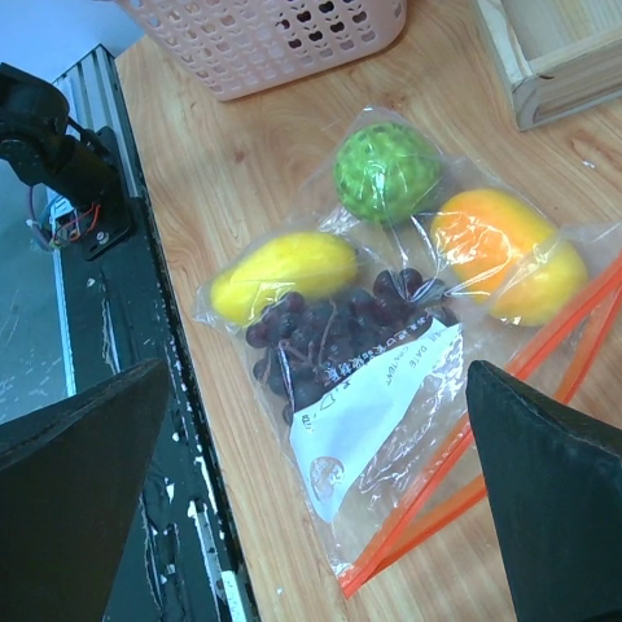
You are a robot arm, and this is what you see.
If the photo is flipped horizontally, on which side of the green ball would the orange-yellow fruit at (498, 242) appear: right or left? Left.
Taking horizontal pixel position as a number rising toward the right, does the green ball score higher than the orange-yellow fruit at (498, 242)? No.
